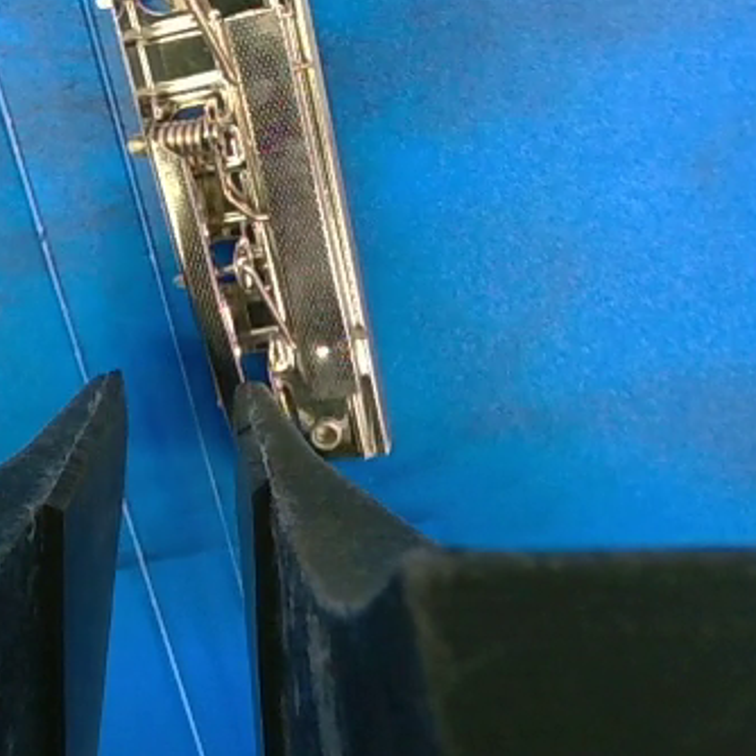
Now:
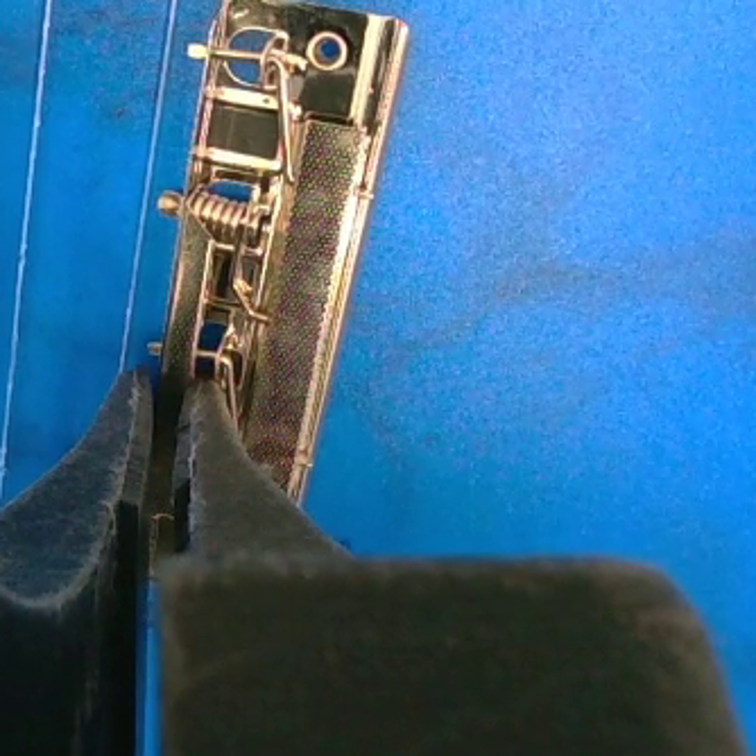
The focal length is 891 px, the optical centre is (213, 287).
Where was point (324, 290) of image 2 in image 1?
moved
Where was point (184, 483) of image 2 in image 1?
on the gripper
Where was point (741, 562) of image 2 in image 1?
hidden
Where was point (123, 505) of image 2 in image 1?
on the gripper
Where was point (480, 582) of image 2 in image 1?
on the gripper
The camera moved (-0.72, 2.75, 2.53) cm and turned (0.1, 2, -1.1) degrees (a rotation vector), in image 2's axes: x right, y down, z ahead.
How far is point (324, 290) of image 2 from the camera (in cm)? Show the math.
Same point in image 1: it moved, so can't triangulate
Depth by eye: about 13.6 cm
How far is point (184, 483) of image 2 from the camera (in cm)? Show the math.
Same point in image 1: it moves with the camera, so can't triangulate
Depth by eye: about 10.1 cm
